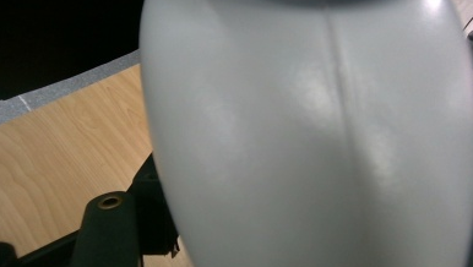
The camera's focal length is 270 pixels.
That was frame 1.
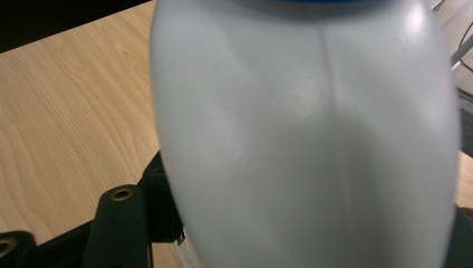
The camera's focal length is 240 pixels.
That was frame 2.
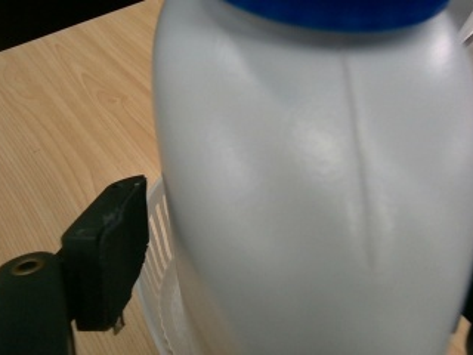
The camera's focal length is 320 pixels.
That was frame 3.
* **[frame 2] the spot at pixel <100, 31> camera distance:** 0.38 m
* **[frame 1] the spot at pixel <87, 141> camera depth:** 0.41 m
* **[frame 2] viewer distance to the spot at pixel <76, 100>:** 0.30 m
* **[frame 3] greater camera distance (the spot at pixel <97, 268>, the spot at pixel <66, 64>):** The spot at pixel <66, 64>
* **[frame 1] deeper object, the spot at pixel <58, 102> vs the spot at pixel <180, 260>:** The spot at pixel <58, 102>
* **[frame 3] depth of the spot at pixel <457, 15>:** 1.19 m
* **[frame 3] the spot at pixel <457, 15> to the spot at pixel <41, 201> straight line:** 1.47 m
